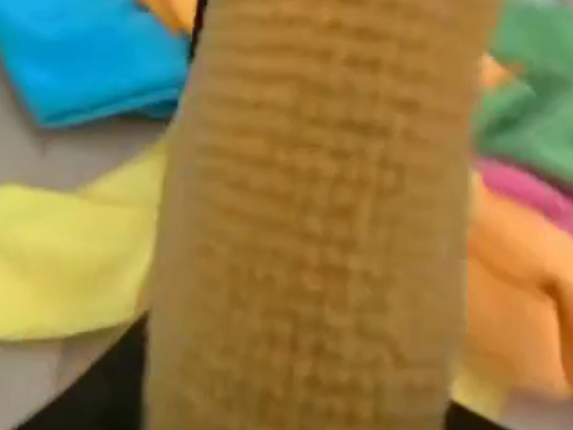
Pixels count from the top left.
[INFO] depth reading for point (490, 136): 39 cm
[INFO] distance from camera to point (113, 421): 6 cm
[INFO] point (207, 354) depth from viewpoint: 6 cm
